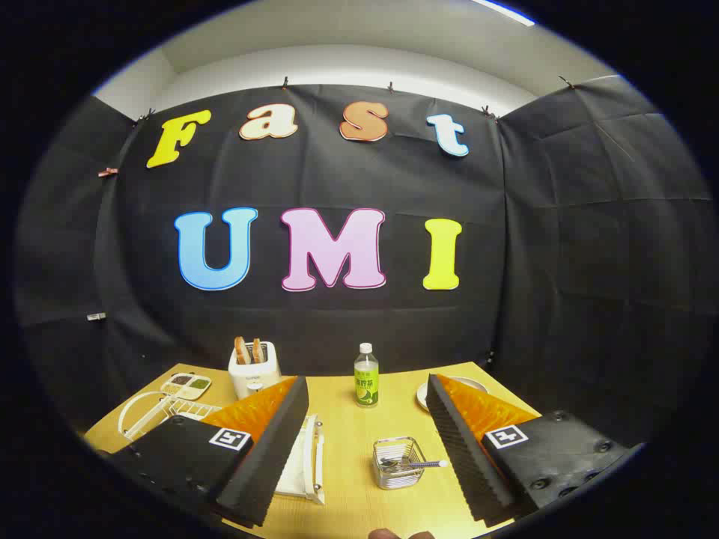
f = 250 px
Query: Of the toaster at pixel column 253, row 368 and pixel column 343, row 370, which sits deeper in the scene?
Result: Pixel column 343, row 370.
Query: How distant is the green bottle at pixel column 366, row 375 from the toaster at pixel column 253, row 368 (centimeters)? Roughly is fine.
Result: 26 centimeters.
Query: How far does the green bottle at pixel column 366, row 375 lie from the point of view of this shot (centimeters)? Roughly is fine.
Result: 52 centimeters.
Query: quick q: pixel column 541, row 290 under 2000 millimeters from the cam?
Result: Yes.
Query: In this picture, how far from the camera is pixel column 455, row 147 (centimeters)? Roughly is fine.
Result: 86 centimeters.
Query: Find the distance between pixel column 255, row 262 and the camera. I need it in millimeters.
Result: 722 millimeters.
